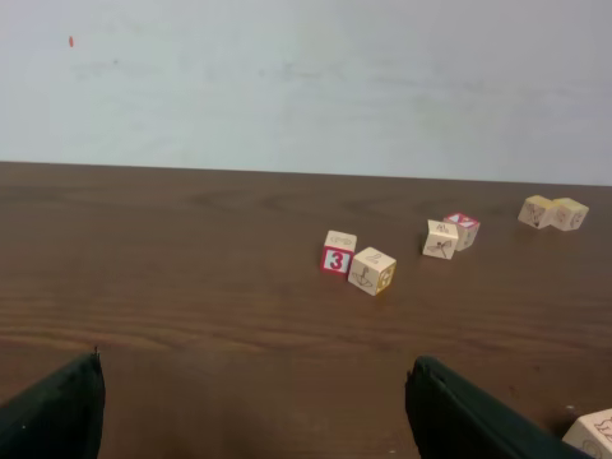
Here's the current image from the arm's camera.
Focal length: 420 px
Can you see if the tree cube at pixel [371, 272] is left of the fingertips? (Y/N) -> N
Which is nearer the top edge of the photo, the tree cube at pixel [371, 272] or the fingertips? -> the tree cube at pixel [371, 272]
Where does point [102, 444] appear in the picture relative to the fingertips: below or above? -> below
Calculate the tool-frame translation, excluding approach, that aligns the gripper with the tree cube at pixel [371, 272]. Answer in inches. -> right: 4.2, then down: 5.1
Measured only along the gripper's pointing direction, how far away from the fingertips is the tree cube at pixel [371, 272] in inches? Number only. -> 10.0
